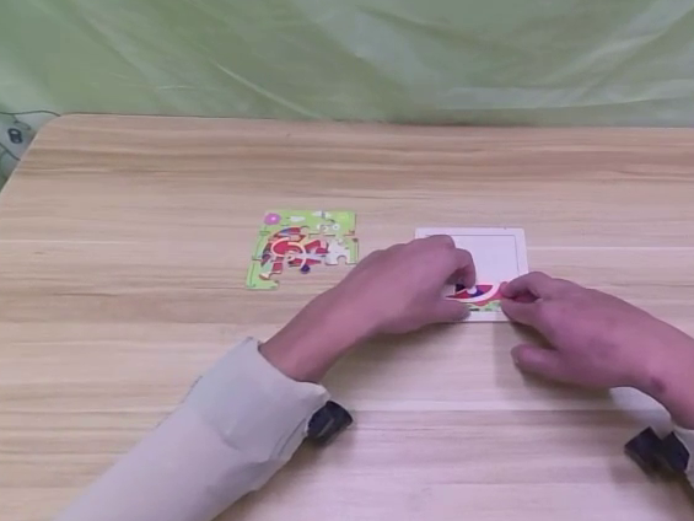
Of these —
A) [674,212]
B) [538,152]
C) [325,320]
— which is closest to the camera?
[325,320]

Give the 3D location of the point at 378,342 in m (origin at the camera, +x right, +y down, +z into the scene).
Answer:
(0.028, 0.078, 0.516)

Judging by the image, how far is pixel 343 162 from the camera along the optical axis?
0.640 metres

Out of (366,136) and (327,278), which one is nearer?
(327,278)

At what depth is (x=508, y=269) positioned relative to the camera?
0.537 m

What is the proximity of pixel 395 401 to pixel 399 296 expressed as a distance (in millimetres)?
112

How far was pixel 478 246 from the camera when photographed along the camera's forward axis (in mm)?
555

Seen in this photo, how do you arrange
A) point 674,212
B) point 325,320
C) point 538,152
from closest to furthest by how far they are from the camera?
point 325,320, point 674,212, point 538,152

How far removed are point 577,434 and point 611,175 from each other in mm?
304

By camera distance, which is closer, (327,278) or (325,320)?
(325,320)

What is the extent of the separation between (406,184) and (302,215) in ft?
0.375

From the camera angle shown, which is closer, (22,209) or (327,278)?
(327,278)

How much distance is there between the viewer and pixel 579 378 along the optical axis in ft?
1.284

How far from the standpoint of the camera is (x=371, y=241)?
1.891 ft

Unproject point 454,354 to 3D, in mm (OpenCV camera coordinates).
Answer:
(93, 91, 501)

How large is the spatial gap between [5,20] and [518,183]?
0.540 meters

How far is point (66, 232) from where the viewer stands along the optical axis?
63.5 cm

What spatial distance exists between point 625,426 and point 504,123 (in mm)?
382

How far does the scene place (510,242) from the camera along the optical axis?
55.0cm

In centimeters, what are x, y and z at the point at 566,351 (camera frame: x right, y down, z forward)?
(15.5, 7.3, 39.5)

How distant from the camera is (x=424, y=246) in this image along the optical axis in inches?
18.66

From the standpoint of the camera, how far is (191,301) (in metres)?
0.568

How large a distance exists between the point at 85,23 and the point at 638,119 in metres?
0.590
